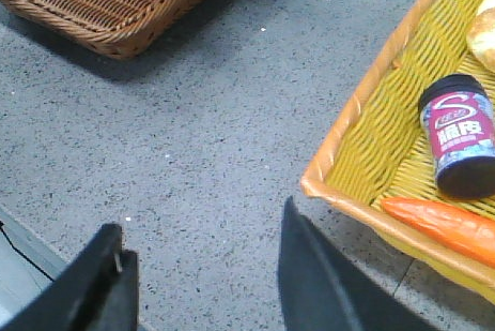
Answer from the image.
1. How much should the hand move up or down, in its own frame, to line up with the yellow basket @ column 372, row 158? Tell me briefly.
Shift 8.7 cm down.
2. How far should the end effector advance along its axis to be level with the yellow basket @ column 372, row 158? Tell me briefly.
Approx. 23.6 cm.
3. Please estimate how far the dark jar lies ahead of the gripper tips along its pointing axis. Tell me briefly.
The dark jar: 21.1 cm.
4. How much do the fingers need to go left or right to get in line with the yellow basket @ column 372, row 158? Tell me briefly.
About 11.9 cm to the right, I think.
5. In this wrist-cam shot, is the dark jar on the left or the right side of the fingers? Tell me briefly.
Right, no doubt.
